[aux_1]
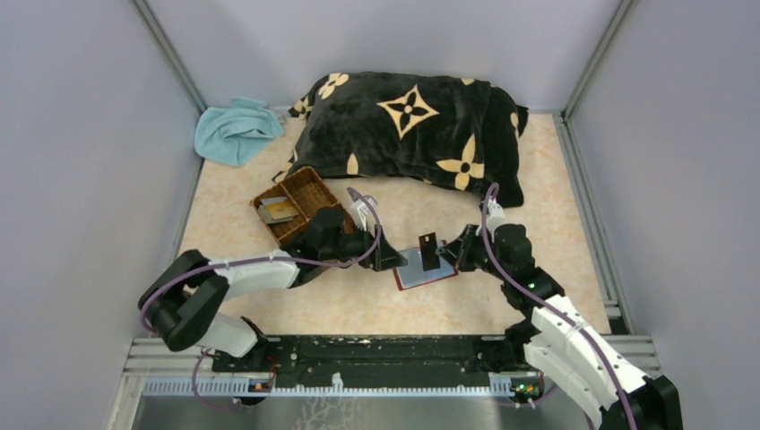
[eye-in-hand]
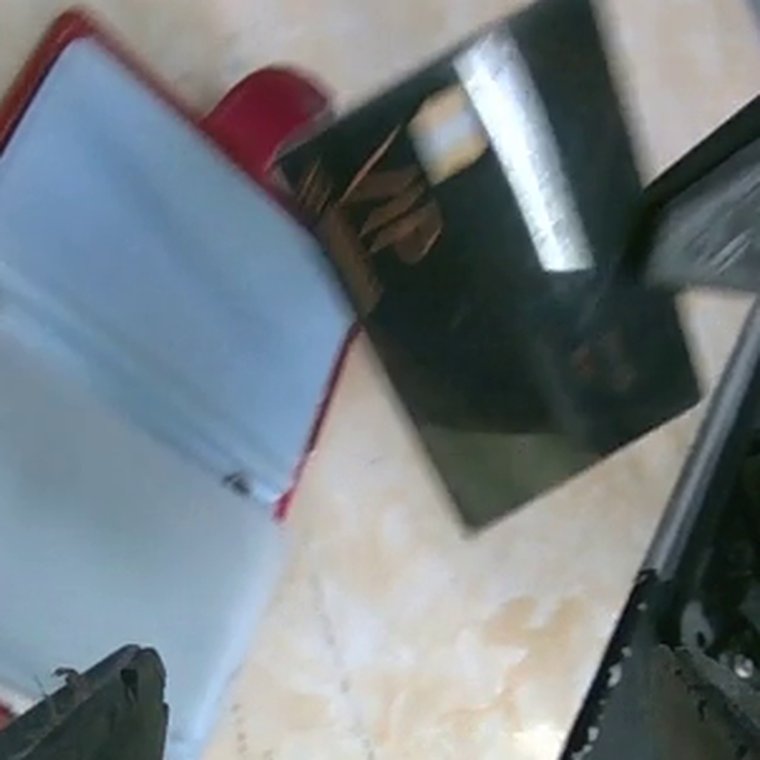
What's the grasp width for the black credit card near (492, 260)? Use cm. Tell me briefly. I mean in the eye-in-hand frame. Looks like 5.0 centimeters.
